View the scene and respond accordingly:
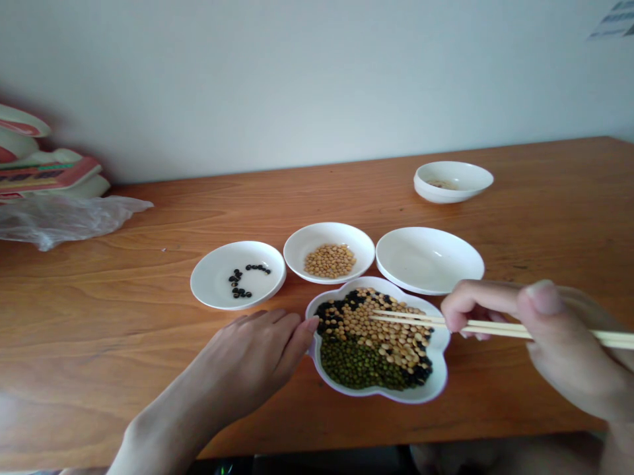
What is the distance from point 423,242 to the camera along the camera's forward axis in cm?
28.0

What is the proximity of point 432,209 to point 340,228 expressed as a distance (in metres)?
0.206

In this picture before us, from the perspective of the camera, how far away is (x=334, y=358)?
20.8 centimetres

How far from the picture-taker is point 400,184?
1.480ft

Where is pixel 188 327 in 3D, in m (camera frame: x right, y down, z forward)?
(-0.168, 0.155, 0.257)

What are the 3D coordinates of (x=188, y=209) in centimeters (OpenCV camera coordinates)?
(-27.4, -8.0, 42.3)

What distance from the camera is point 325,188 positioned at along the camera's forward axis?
451mm

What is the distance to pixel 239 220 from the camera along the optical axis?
0.391m

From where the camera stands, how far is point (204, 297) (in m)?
0.247

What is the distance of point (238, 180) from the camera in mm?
497

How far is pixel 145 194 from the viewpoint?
0.472 m

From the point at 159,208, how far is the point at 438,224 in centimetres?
55.8

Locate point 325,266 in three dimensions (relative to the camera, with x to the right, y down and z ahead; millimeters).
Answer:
(12, 55, 297)

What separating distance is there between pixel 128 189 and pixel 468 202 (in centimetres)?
77.6

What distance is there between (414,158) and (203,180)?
1.801 ft

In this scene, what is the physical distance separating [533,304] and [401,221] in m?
0.281

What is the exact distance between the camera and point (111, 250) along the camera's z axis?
13.94 inches

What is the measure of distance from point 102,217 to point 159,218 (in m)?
0.093
